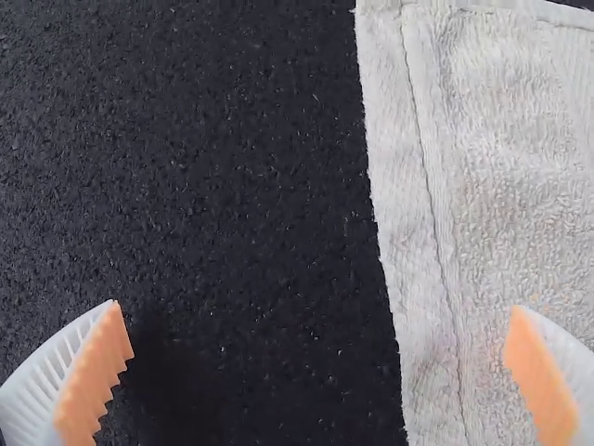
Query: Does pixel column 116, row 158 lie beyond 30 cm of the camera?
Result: nope
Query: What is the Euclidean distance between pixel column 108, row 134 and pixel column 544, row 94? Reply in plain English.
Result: That's roughly 12.2 cm.
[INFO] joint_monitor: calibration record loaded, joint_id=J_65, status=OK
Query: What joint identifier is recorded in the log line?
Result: The recorded joint identifier is J_65.
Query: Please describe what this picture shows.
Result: The picture shows a pale terry-cloth item with a stitched hem lying on a dark, textured surface, with the two ribbed, orange-padded fingers of a gripper visible at the lower corners.
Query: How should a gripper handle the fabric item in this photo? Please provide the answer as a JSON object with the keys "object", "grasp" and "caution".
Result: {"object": "white towel", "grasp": "Pinch the fabric at its hemmed edge and lift slowly.", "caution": "The material is soft and may fold or slip, so avoid abrupt movements."}
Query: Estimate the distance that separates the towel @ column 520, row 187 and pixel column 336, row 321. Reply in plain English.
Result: The distance is about 5.9 cm.
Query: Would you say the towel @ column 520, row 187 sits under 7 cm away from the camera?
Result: nope
